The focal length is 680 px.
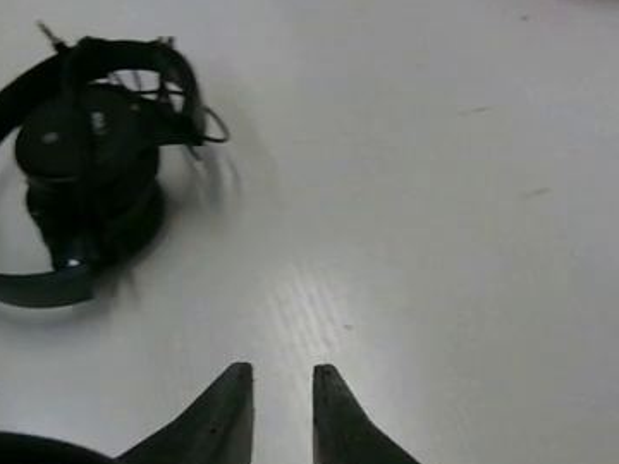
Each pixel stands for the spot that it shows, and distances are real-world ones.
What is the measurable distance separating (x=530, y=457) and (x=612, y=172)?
0.537 feet

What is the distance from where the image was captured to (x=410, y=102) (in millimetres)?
402

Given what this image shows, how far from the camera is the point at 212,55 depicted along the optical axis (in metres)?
0.438

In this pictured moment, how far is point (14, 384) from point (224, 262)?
121 millimetres

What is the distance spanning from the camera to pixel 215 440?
0.311 feet

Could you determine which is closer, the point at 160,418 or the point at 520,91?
the point at 160,418

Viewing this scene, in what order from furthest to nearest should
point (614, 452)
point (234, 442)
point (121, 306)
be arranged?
point (121, 306), point (614, 452), point (234, 442)

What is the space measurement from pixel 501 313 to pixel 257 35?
0.240 meters

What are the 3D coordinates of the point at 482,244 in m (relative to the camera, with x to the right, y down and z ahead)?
(0.088, 0.007, 0.346)

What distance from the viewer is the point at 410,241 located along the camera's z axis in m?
0.350

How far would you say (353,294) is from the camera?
0.337 metres

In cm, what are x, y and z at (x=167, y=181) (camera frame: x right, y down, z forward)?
(-8.0, -2.8, 38.7)

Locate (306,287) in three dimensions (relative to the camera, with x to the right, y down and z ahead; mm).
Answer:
(-1, 29, 342)

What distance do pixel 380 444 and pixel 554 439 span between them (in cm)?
22.5

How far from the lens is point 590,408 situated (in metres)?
0.295

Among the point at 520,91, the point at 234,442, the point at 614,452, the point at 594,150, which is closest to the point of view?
the point at 234,442

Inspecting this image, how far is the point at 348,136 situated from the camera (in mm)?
392

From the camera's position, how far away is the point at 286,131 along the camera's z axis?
39.8cm

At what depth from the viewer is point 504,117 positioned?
1.275 ft

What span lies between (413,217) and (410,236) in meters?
0.012

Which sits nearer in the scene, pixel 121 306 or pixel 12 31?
pixel 121 306

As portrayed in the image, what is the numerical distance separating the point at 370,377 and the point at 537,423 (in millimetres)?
77

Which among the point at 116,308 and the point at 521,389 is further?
the point at 116,308
